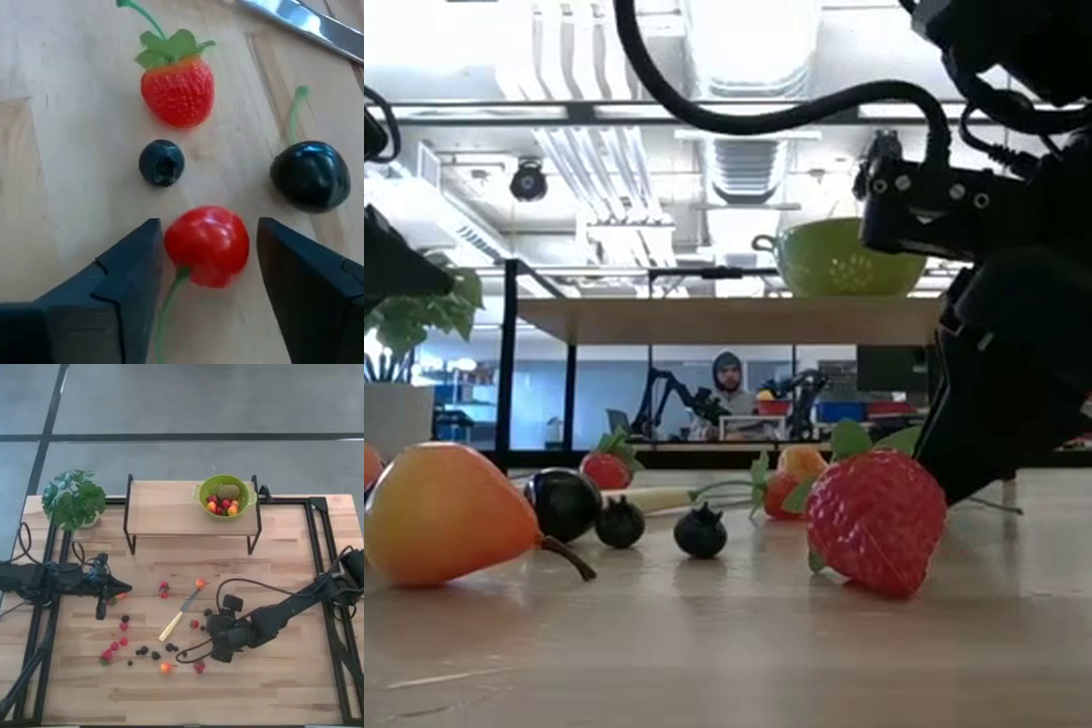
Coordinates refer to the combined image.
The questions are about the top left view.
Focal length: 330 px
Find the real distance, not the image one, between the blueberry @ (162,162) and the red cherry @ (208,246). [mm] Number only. 30
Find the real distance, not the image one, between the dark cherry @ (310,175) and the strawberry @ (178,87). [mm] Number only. 51
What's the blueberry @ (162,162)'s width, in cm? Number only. 1.5
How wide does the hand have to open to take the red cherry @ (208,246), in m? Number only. 0.025
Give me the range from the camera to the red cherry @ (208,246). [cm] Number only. 9.6
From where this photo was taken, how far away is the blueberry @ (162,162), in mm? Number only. 106
